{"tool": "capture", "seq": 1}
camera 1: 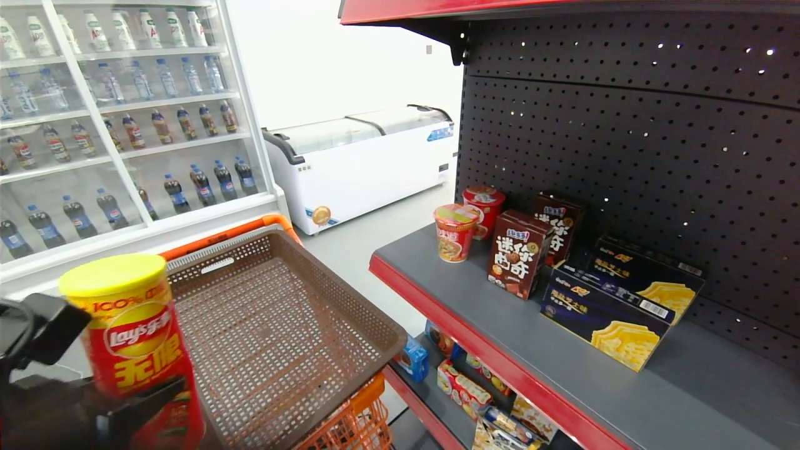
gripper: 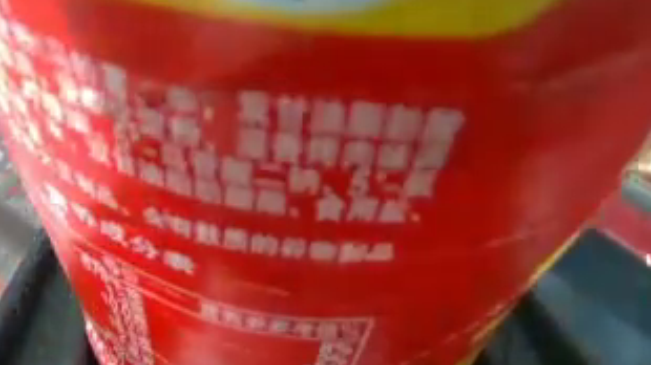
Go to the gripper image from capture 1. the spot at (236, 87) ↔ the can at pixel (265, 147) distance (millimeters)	5
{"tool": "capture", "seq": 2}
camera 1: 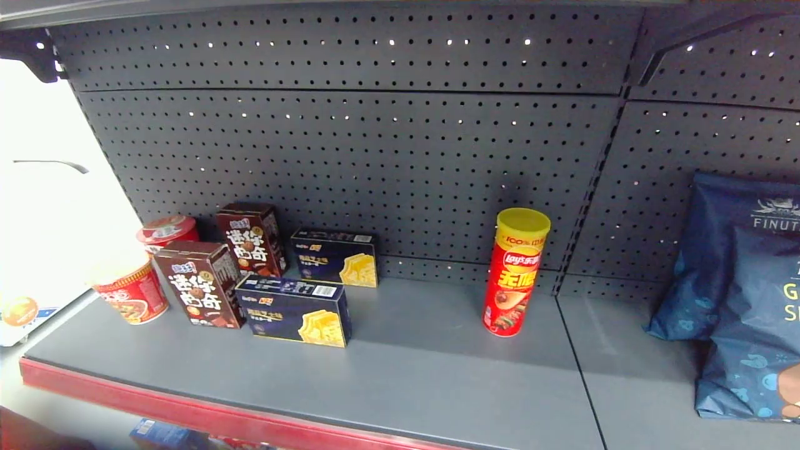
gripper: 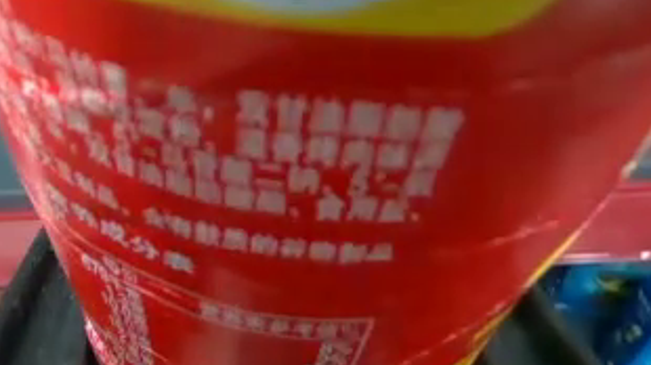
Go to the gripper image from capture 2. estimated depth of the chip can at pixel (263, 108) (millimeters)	40
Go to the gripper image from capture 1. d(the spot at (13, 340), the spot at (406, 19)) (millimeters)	66
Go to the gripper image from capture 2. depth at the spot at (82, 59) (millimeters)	40
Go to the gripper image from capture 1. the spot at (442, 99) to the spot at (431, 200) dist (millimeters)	9
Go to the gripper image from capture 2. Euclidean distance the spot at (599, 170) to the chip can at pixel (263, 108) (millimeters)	24
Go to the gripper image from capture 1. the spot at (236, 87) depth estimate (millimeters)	40
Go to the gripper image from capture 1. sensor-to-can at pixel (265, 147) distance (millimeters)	43
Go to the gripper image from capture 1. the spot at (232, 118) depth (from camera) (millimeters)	42
